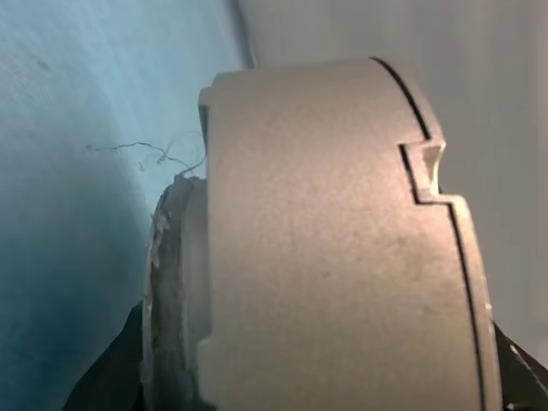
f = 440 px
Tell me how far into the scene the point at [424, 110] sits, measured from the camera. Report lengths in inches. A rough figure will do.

3 in

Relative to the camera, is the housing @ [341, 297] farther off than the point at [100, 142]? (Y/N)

N

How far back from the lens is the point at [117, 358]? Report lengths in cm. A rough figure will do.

7 cm

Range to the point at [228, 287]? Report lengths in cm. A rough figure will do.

6 cm

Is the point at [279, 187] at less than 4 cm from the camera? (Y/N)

N

